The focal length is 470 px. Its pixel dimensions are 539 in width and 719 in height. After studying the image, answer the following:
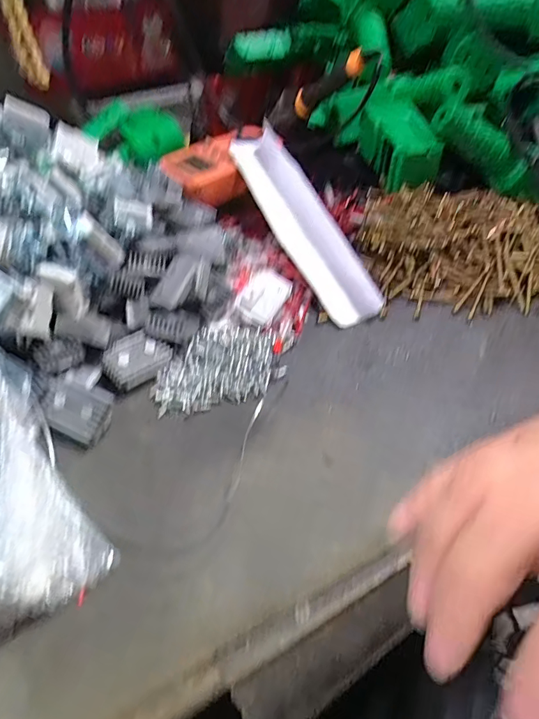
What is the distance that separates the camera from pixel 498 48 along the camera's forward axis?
57.2 centimetres

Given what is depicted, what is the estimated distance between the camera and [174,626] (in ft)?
0.808

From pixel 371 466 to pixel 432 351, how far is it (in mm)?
118

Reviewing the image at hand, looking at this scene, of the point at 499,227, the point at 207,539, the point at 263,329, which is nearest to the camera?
the point at 207,539

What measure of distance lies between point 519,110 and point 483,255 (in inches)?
8.75

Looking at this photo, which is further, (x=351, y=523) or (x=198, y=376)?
(x=198, y=376)

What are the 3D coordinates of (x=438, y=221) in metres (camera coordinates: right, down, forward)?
(0.158, -0.129, 0.441)

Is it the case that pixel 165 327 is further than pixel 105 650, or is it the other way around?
pixel 165 327

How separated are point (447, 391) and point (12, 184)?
1.152ft

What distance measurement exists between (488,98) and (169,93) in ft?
1.272

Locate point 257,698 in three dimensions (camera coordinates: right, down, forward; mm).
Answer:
(-6, 168, 234)

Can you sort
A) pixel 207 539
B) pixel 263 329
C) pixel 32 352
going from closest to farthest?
pixel 207 539, pixel 32 352, pixel 263 329

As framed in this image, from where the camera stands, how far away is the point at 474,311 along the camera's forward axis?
0.408 metres

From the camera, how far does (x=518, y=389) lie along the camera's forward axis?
35.3 centimetres

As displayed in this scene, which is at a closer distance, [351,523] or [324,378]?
[351,523]

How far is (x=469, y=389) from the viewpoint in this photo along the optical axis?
35.4cm

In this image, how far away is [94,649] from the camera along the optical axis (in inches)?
9.45

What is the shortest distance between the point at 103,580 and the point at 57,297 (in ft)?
0.676

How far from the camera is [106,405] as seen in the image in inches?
12.72

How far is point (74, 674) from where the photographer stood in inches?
9.14

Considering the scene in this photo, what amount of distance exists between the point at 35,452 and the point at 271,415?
0.505 ft

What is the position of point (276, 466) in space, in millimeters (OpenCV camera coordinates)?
(4, 71, 312)

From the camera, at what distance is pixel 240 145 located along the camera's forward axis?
47.9cm
